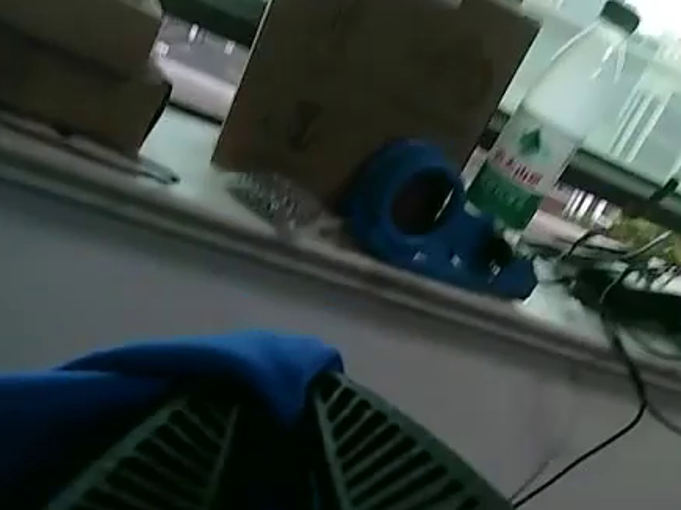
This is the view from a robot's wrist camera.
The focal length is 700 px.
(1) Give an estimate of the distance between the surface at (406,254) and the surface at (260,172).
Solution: Roughly 126 mm.
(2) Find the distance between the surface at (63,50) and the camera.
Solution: 450 mm.
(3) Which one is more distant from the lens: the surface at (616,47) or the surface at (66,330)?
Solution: Probably the surface at (616,47).
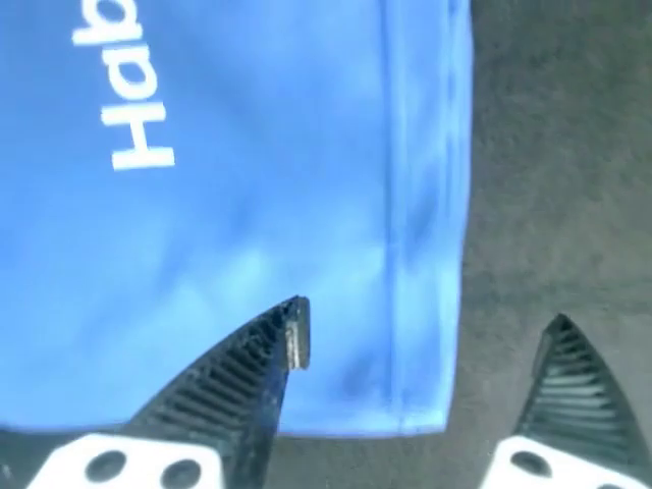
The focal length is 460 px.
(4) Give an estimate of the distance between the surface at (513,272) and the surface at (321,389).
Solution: Roughly 89 mm.
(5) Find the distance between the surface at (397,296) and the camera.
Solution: 173 mm.
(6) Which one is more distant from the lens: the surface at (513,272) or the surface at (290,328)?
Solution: Probably the surface at (513,272).
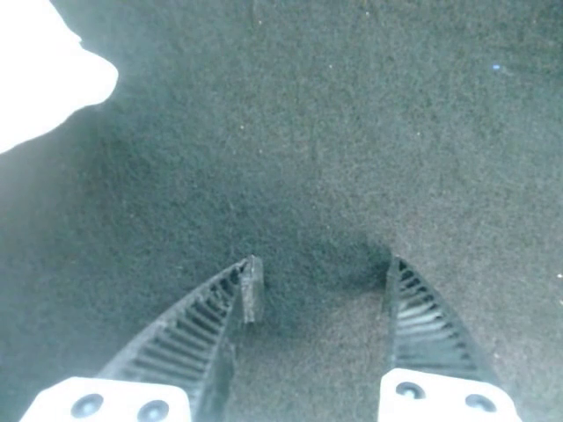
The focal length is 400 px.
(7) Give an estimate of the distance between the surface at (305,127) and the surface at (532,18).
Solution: Roughly 83 mm.
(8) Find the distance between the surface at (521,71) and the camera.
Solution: 131 mm.
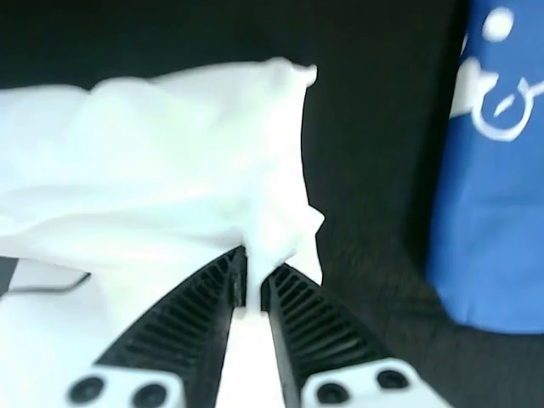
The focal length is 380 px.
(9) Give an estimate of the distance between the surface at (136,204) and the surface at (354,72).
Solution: Roughly 119 mm.
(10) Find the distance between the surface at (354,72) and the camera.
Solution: 188 mm.
